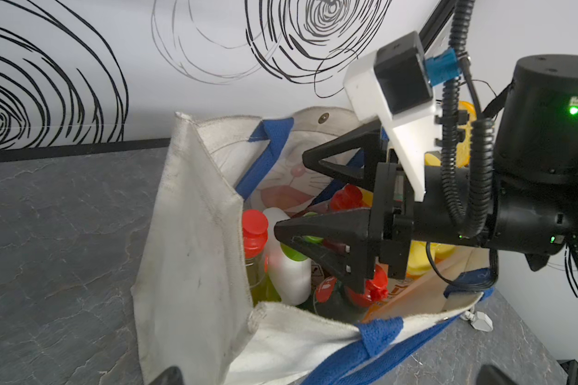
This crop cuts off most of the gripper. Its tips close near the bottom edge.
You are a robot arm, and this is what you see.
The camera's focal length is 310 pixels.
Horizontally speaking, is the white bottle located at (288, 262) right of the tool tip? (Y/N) N
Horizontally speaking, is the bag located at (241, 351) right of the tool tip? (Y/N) N
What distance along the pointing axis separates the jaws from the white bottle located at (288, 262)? Close to 15.2 centimeters.
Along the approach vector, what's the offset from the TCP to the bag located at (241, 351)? Around 5.1 centimeters forward.
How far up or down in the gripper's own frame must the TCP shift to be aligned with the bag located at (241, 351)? It's 5.2 centimeters down.
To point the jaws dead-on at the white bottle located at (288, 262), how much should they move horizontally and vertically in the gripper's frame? It's 3.5 centimeters left and 7.5 centimeters down.
